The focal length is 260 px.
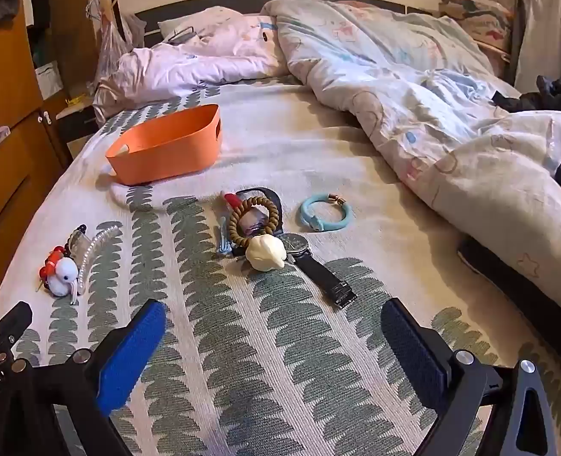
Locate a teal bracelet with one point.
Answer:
(325, 212)

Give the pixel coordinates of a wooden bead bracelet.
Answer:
(254, 220)

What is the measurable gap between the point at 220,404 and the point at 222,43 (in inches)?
40.78

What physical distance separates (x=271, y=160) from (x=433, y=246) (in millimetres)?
268

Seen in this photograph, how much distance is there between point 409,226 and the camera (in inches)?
11.45

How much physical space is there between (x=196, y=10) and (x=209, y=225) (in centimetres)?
148.4

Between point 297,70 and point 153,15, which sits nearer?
point 297,70

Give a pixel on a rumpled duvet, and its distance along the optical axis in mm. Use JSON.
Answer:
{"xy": [427, 94], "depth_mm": 396}

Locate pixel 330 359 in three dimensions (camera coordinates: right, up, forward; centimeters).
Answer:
(3.9, -10.0, 18.3)

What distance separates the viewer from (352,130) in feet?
1.48

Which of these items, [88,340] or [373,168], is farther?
[373,168]

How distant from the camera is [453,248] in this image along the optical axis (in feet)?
0.89

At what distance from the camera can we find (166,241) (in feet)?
1.00

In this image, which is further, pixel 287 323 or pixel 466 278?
pixel 466 278

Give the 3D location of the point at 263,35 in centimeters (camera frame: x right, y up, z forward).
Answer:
(-5.9, 74.3, 82.8)

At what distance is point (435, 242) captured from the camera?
0.27 m

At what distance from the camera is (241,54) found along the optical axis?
795 millimetres

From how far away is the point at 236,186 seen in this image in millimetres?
346

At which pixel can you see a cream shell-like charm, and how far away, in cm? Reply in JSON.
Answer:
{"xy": [265, 253], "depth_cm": 22.4}

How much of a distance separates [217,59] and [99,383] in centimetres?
93.0

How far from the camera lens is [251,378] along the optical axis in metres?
0.17

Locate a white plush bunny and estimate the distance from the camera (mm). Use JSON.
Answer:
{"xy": [64, 273], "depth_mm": 225}

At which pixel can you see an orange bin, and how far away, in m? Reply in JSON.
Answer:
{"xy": [168, 147], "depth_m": 0.349}
